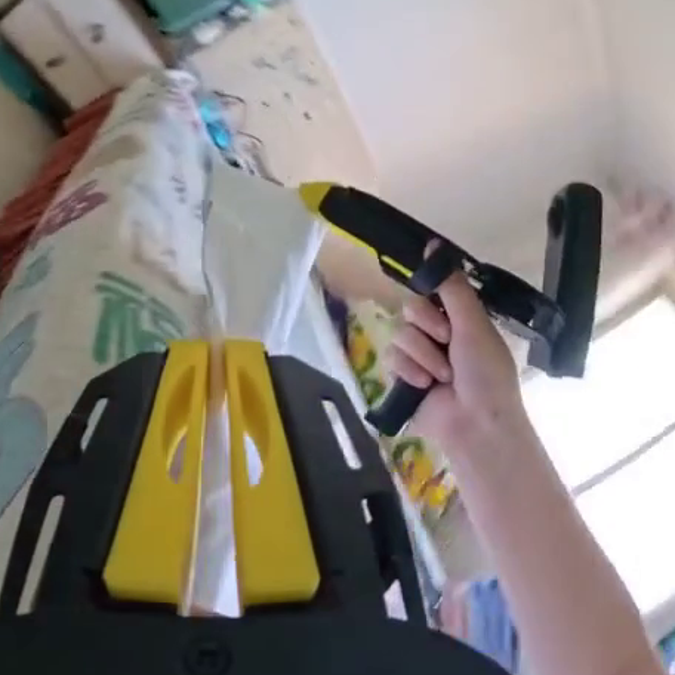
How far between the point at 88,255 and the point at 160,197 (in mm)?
242

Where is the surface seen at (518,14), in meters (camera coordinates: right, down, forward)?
(1.335, -2.021, 2.162)

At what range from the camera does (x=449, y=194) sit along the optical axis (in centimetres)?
291.2

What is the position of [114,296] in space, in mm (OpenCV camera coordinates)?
(-179, -34, 302)

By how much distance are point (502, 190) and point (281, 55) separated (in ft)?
6.279

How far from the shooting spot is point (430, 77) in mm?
2313

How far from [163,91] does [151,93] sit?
0.068m

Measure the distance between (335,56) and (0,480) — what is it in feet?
8.236

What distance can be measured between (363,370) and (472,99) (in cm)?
191.9

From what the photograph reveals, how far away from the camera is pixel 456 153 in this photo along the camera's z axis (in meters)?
2.710

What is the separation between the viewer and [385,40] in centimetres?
208.5

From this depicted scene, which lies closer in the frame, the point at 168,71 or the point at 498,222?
the point at 168,71

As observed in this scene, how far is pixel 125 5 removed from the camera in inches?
43.82

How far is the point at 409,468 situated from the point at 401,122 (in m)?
2.001

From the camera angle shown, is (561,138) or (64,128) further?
(561,138)

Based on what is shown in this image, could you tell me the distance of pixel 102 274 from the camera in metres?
0.312

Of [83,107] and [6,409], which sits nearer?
[6,409]

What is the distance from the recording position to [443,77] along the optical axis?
2.333 meters

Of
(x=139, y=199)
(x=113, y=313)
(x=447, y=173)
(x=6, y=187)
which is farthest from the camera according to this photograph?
(x=447, y=173)

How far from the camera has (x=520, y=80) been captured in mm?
2480

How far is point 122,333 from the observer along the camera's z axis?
0.278 m

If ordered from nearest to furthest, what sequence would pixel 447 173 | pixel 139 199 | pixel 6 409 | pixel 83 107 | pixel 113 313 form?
pixel 6 409 < pixel 113 313 < pixel 139 199 < pixel 83 107 < pixel 447 173

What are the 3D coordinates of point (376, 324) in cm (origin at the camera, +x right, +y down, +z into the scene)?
(22.1, -6.9, 235.1)
